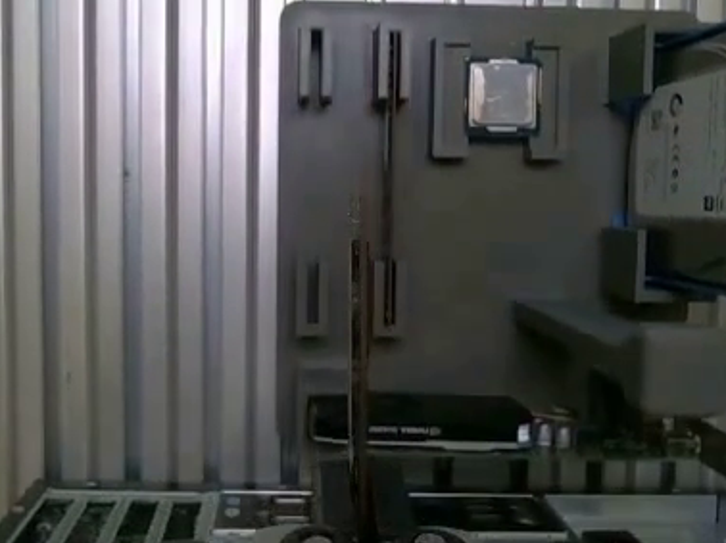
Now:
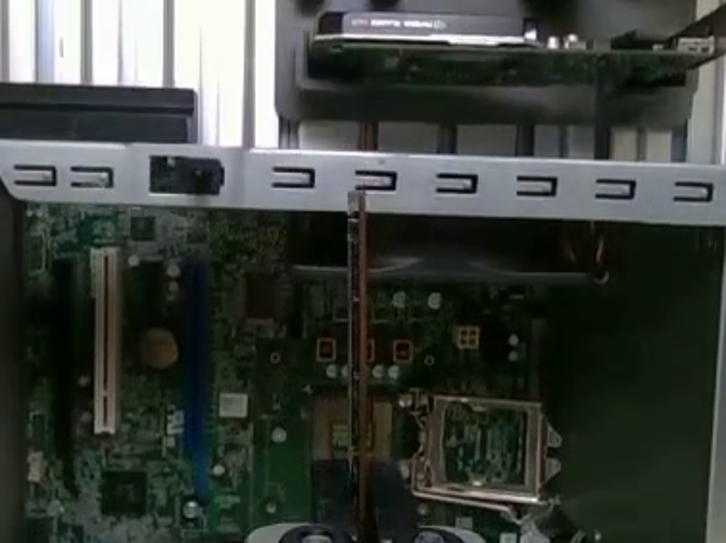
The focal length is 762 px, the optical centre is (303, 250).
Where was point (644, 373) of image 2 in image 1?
out of view
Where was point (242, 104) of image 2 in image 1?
[244, 426]
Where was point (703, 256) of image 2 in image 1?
out of view
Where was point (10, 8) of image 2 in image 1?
[17, 337]
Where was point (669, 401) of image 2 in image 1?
out of view
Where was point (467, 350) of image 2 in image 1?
out of view
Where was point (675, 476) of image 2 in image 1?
out of view
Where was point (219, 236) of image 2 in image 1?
out of view
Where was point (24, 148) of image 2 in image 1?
out of view
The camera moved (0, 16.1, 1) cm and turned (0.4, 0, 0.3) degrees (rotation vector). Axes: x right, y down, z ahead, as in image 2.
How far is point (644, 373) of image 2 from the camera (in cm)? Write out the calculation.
Same point in image 1: out of view, so can't triangulate
Estimated depth: about 27.4 cm
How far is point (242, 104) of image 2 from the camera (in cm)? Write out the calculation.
Same point in image 1: (244, 426)
Lens distortion: small
Without the rotation = (244, 426) rotated by (-0.4, 0, -0.3) degrees = (245, 432)
Disparity in y = 432 - 104 = 328 px
Pixels from centre = 432 - 250 = 182 px
Depth = (focal length * move down - pixels from centre * move ahead) / disparity = (762 * 16.1 - 182 * 1) / 328 = (12268.2 - 182) / 328 = 12086.2 / 328 = 36.8 cm
